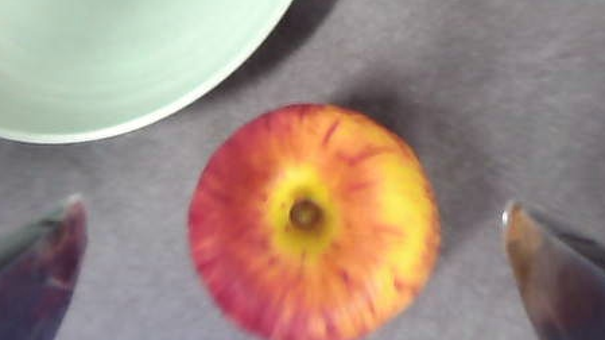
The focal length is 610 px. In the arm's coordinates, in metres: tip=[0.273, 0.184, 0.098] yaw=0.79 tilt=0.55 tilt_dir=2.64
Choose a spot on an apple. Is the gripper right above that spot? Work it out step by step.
Apple: at (314, 224)
Going straight down, the gripper lands at: (316, 214)
Error right in the picture: about 0.000 m
Error up in the picture: about -0.003 m
Picture right, in the arm's axes = (cos(yaw), sin(yaw)) = (cos(0.79), sin(0.79)) = (0.704, 0.710)
Picture up, in the arm's axes = (-sin(yaw), cos(yaw)) = (-0.710, 0.704)
Move = error right * picture right + error up * picture up = 0.000 * (0.704, 0.710) + (-0.003) * (-0.710, 0.704) = (0.002, -0.002) m
Goal = tip + move = (0.273, 0.184) + (0.002, -0.002) = (0.275, 0.182) m
Distance to move = sqrt(0.002^2 + (-0.002)^2) = 0.003 m
Lined up (within 0.02 m)? 0.003 < 0.02, so yes
